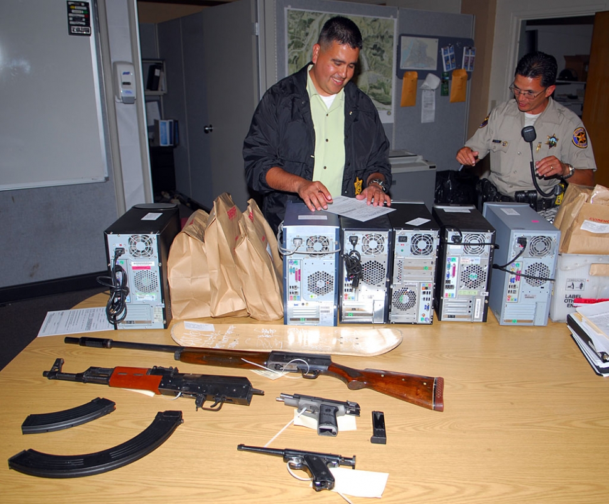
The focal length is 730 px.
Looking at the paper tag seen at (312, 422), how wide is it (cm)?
Approx. 6.5 cm.
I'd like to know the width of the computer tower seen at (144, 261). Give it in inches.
Approx. 7.1 in.
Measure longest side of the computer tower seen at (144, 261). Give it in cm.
Approx. 38.3 cm.
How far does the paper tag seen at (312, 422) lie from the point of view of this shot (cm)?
Approx. 191.8 cm.
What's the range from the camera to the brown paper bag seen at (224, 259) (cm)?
Approx. 231.8 cm.
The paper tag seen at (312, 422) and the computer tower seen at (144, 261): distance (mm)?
Approx. 737 mm.
